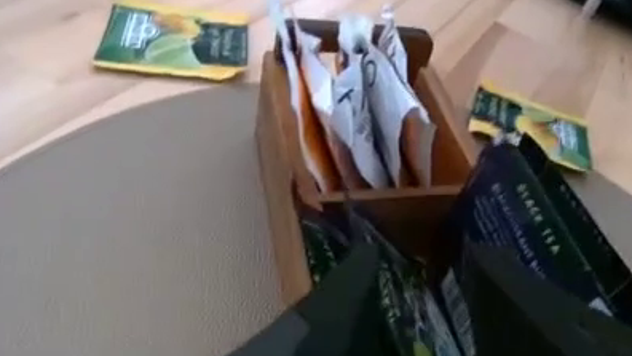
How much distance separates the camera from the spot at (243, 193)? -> Around 23 cm.
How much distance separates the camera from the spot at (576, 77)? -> Around 36 cm.
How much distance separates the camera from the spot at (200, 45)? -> Around 30 cm.
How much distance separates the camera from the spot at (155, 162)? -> Around 24 cm.
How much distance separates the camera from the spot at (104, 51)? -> Around 28 cm.
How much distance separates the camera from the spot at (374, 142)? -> Around 18 cm.
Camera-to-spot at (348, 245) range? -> Around 16 cm.
